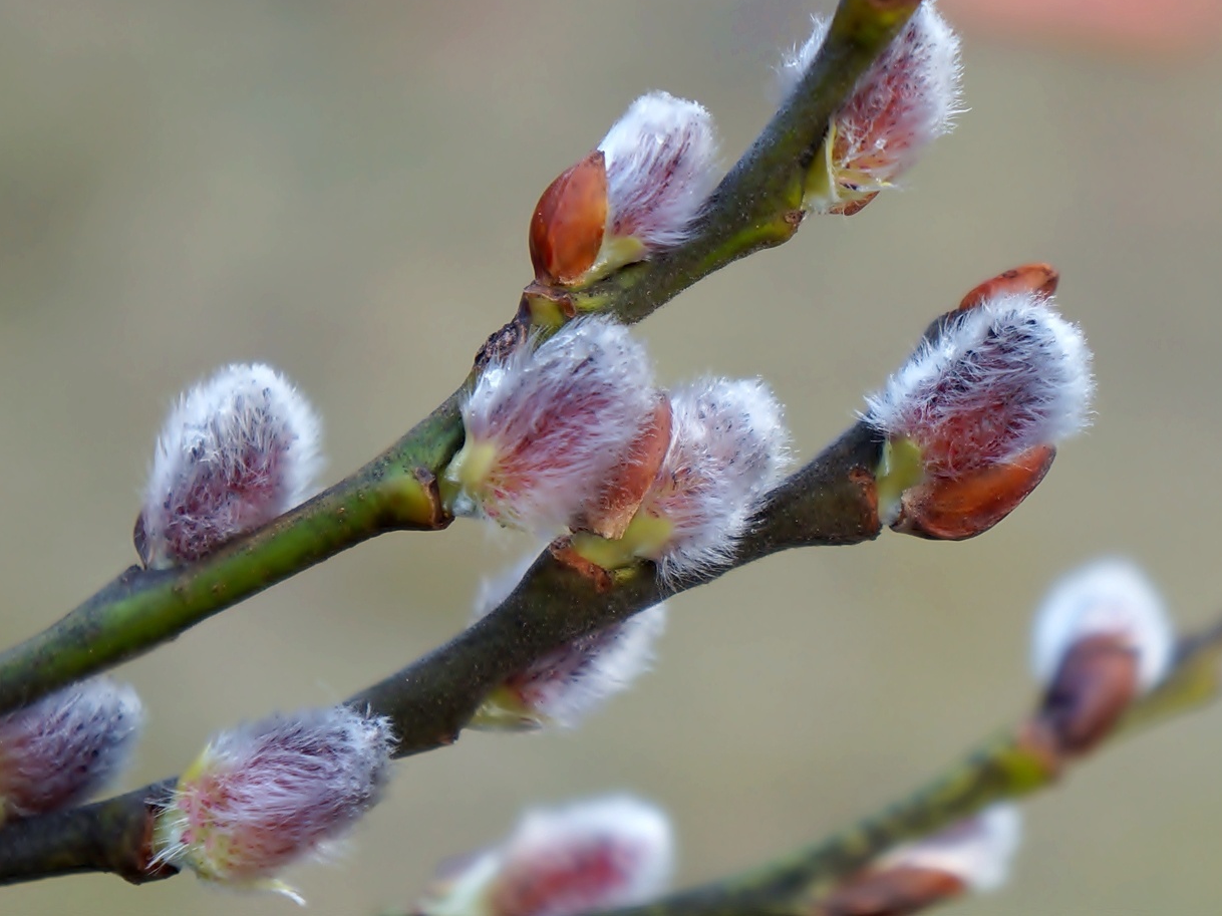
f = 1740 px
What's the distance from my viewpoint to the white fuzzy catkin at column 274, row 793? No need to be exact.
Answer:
4 inches
